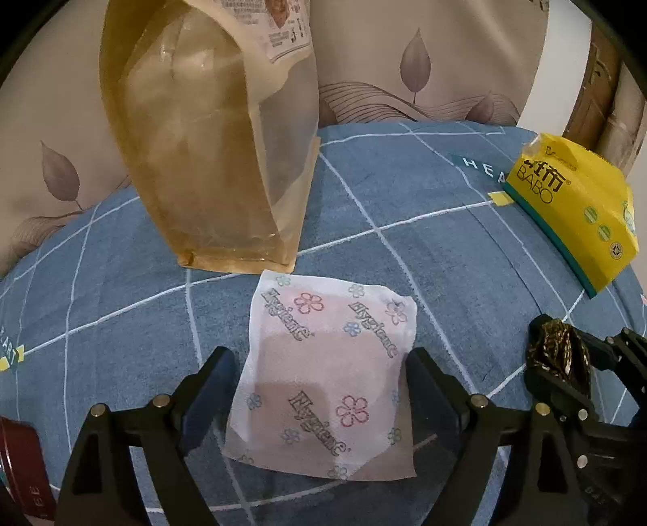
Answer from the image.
Hey, which is nearer the camera, pixel [365, 481] or pixel [482, 277]?
Answer: Pixel [365, 481].
Hey, which is nearer the camera, pixel [284, 74] or pixel [366, 312]?
Answer: Pixel [284, 74].
Hey, which is nearer the camera, pixel [497, 394] or pixel [341, 167]?
Answer: Pixel [497, 394].
